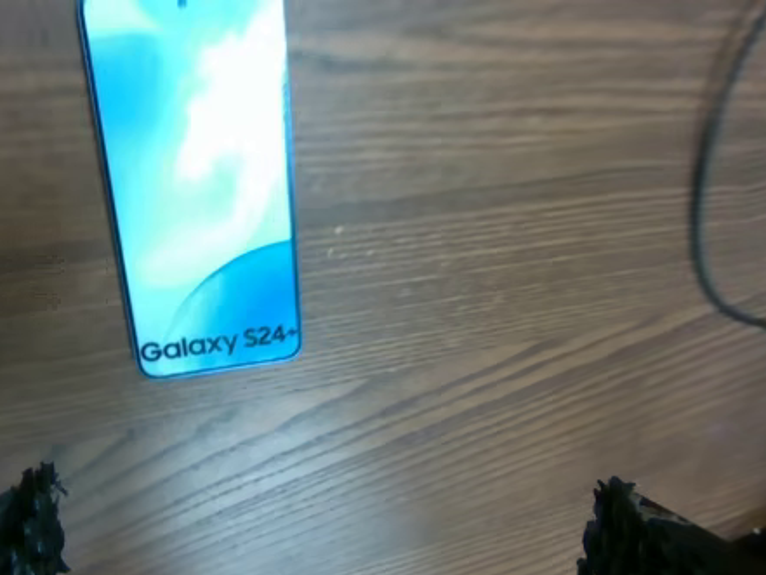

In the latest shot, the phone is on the left.
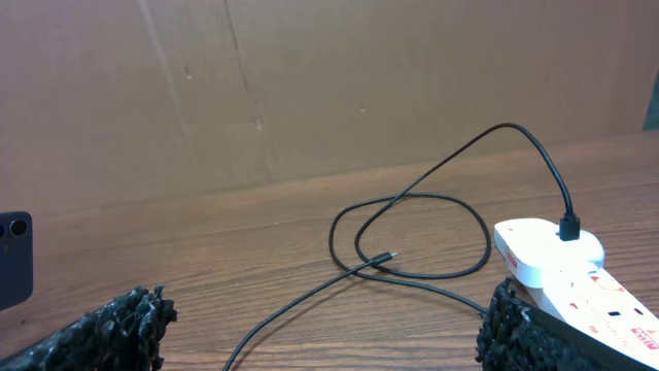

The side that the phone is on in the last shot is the left.
